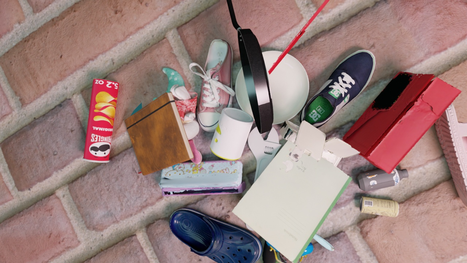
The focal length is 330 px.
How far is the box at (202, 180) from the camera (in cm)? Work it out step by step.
Edges: (160, 179), (242, 176)
Physical size across the line of sight ≈ 20.7 cm
Apparent size = sqrt((242 - 160)^2 + (179 - 176)^2) = 82 px
Depth = focal length * physical size / apparent size = 330 * 20.7 / 82 = 83.3 cm
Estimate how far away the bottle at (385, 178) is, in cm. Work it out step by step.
Edges: (358, 183), (407, 172)
Physical size across the line of sight ≈ 12.0 cm
Apparent size = sqrt((407 - 358)^2 + (183 - 172)^2) = 50 px
Depth = focal length * physical size / apparent size = 330 * 12.0 / 50 = 79.2 cm
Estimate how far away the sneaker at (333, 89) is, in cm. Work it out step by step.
Edges: (371, 52), (311, 124)
Physical size across the line of sight ≈ 22.1 cm
Apparent size = sqrt((371 - 311)^2 + (124 - 52)^2) = 94 px
Depth = focal length * physical size / apparent size = 330 * 22.1 / 94 = 77.6 cm
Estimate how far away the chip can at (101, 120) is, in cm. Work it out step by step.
Edges: (106, 79), (95, 162)
Physical size across the line of sight ≈ 22.8 cm
Apparent size = sqrt((106 - 95)^2 + (162 - 79)^2) = 84 px
Depth = focal length * physical size / apparent size = 330 * 22.8 / 84 = 89.6 cm
